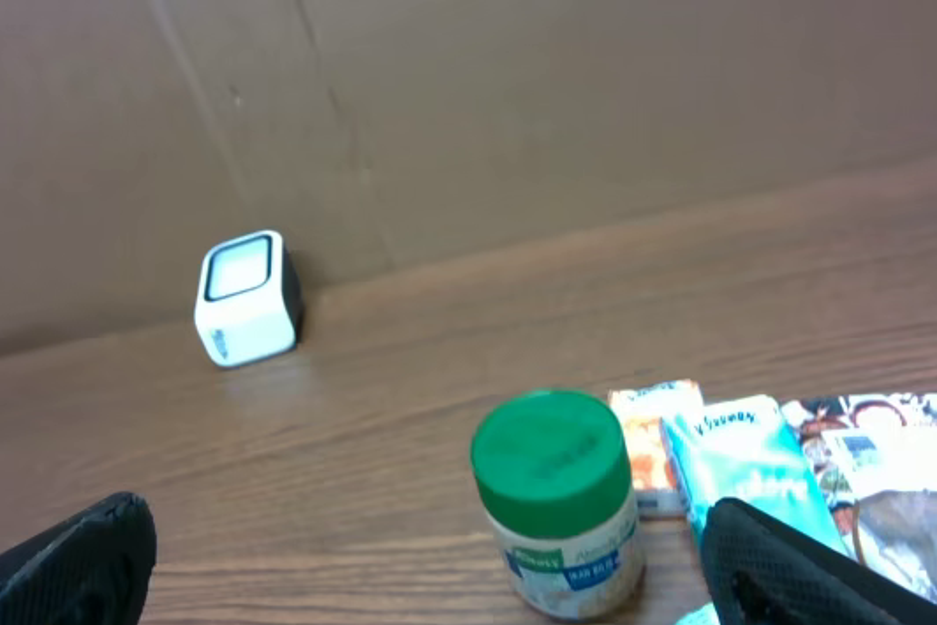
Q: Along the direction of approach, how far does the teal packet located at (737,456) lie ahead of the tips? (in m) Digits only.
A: 0.130
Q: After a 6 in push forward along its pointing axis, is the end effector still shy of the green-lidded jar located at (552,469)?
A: No.
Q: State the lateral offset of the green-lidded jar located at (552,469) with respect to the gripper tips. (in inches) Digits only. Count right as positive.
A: +1.9
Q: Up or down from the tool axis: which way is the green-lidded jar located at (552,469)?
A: down
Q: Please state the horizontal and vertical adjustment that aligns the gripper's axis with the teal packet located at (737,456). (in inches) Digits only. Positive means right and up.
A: (+5.2, -3.5)
